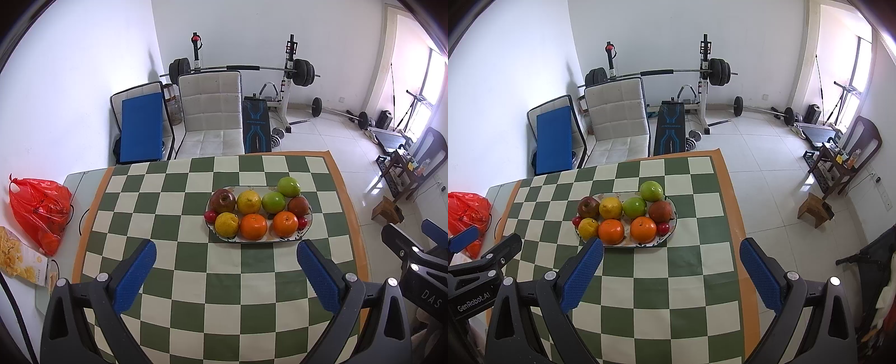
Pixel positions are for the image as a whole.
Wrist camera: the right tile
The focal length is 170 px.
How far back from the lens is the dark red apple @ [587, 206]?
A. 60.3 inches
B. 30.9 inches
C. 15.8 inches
C.
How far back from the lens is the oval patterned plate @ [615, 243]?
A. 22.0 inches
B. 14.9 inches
B.
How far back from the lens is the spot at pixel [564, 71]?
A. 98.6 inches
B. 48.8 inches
B.
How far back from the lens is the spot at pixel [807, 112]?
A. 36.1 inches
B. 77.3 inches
B.
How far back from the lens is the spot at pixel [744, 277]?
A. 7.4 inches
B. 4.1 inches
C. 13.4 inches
C.
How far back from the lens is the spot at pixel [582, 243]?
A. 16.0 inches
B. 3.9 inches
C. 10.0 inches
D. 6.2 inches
A.
